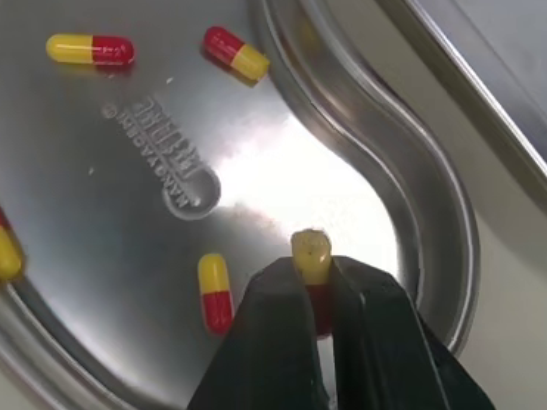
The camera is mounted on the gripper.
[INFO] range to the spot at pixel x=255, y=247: 16 cm
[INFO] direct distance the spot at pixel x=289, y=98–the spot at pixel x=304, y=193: 3 cm
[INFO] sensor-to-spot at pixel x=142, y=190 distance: 16 cm
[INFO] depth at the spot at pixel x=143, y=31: 17 cm
